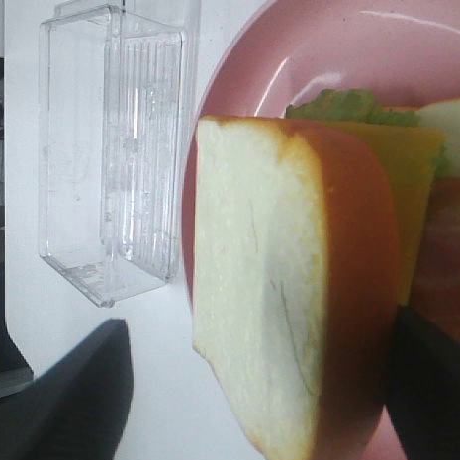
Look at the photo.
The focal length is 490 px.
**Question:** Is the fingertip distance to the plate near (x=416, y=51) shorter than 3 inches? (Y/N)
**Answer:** N

